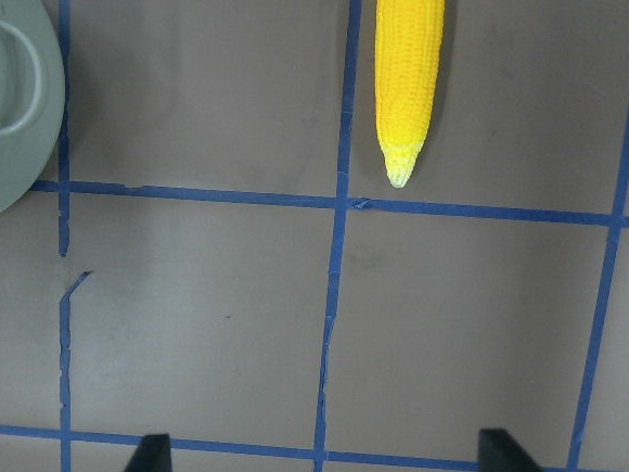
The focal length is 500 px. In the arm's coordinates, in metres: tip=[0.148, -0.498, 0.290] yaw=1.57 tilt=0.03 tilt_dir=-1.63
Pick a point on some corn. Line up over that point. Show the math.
Corn: pixel (408, 24)
Spot straight below the gripper: (311, 293)
Gap right in the image ~ 0.073 m
Gap up in the image ~ 0.206 m
Image right, in the arm's axes = (cos(yaw), sin(yaw)) = (cos(1.57), sin(1.57)) = (0.001, 1.000)
Image up, in the arm's axes = (-sin(yaw), cos(yaw)) = (-1.000, 0.001)
Move = gap right * image right + gap up * image up = 0.073 * (0.001, 1.000) + 0.206 * (-1.000, 0.001) = (-0.206, 0.073) m
Target = tip + move = (0.148, -0.498) + (-0.206, 0.073) = (-0.058, -0.425) m
Distance to move = sqrt((-0.206)**2 + 0.073**2) = 0.219 m
Lined up before moving (within 0.02 m)? 0.219 >= 0.02, so no
